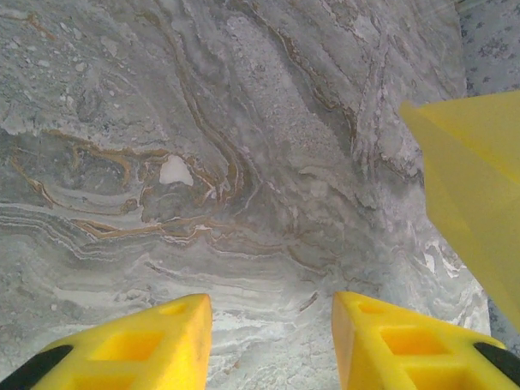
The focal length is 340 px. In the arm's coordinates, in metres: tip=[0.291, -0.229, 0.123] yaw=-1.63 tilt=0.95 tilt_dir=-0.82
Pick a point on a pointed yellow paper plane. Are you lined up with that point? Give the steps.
Pointed yellow paper plane: pixel (477, 141)
Where the gripper would land if lowered vertically: (121, 281)
Error right in the image ≈ 0.187 m
Error up in the image ≈ 0.088 m
Image right, in the arm's axes = (cos(yaw), sin(yaw)) = (cos(-1.63), sin(-1.63)) = (-0.059, -0.998)
Image up, in the arm's axes = (-sin(yaw), cos(yaw)) = (0.998, -0.059)
Move = error right × image right + error up × image up = 0.187 × (-0.059, -0.998) + 0.088 × (0.998, -0.059) = (0.077, -0.192) m
New position = tip + move = (0.291, -0.229) + (0.077, -0.192) = (0.368, -0.421) m
Distance to move = √(0.077² + (-0.192)²) = 0.207 m
Lined up (within 0.02 m)? 0.207 ≥ 0.02, so no
